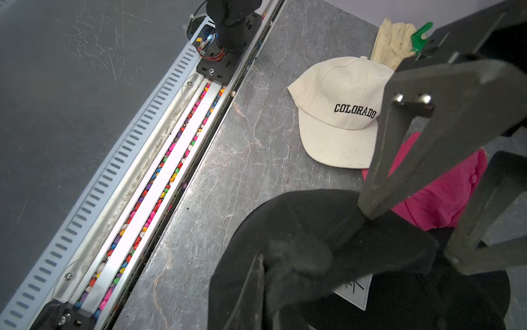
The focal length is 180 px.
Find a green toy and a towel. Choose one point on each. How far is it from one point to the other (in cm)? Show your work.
Green toy: at (418, 36), depth ≈ 46.5 cm
Towel: at (391, 43), depth ≈ 47.8 cm
Offset across the image ≈ 6.0 cm
Depth offset = 47.8 - 46.5 = 1.3 cm
Straight-line distance = √(offset across the image² + depth offset²) = √(6.0² + 1.3²) = 6.1 cm
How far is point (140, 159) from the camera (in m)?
0.334
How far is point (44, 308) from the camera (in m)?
0.261
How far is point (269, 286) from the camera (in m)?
0.075
